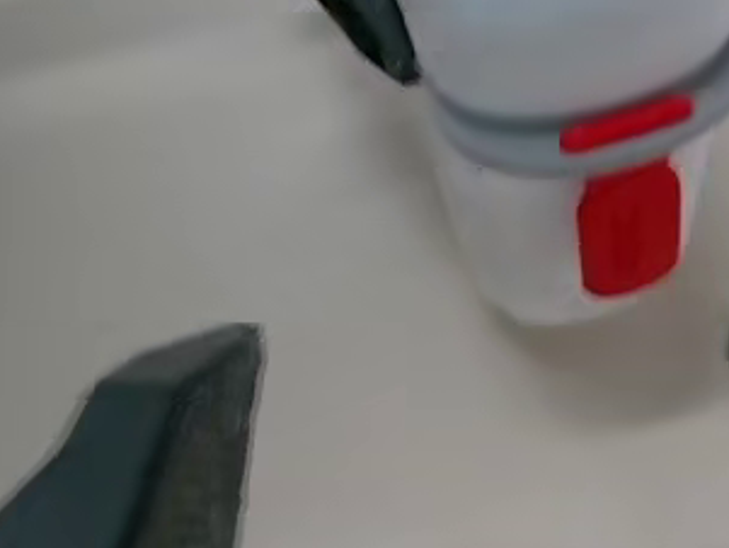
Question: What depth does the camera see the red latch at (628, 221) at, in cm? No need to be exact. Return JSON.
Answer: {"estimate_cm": 14}

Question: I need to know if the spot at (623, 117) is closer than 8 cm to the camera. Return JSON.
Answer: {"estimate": false}

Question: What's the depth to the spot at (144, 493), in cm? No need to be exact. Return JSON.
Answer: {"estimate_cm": 7}

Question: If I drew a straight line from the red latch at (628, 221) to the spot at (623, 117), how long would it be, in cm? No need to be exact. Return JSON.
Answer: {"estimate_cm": 2}

